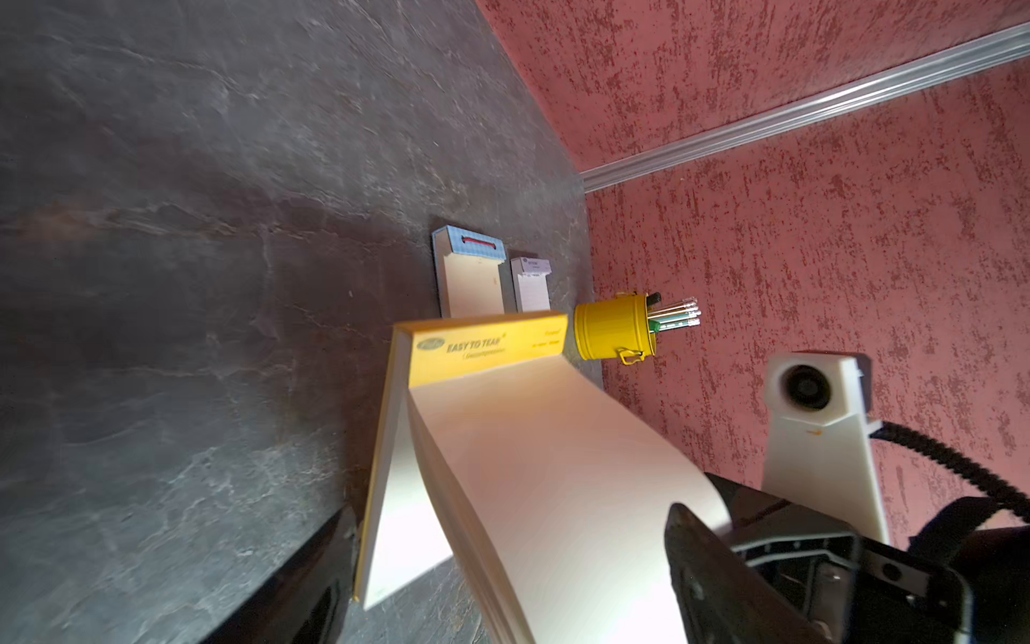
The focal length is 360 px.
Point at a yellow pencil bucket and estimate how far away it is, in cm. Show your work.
Location: (613, 334)
Edges: (607, 300), (619, 358)
Apparent size = sqrt((619 - 607)^2 + (358 - 300)^2) = 59 px
Real size: about 9.0 cm
Distance = focal length * real size / apparent size = 360 * 9.0 / 59 = 54.9 cm
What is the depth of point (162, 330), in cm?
13.1
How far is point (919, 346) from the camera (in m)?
0.580
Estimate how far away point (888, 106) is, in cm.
63.3
